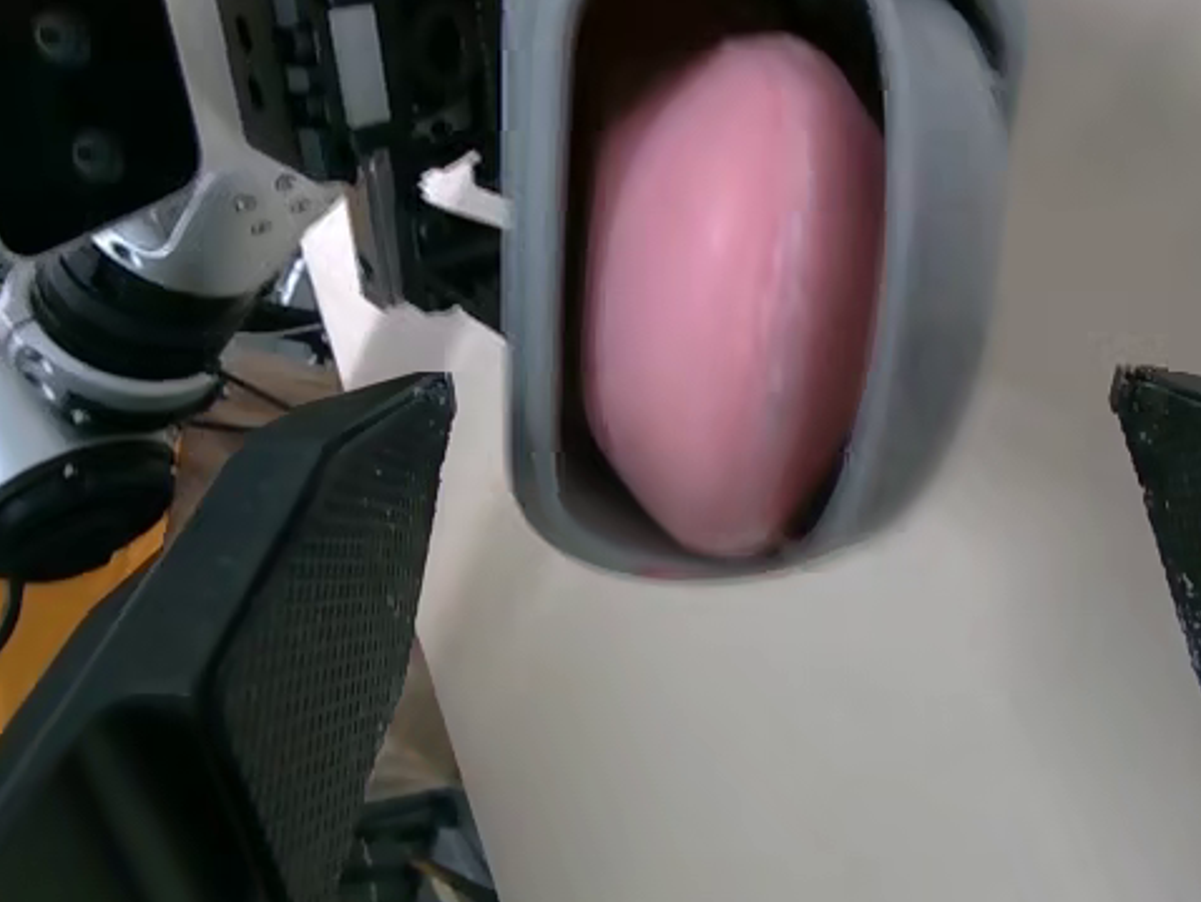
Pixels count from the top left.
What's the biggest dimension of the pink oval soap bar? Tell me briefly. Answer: Approximately 4.3cm.
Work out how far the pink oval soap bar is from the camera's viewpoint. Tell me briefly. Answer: Roughly 7.3cm from the viewpoint.
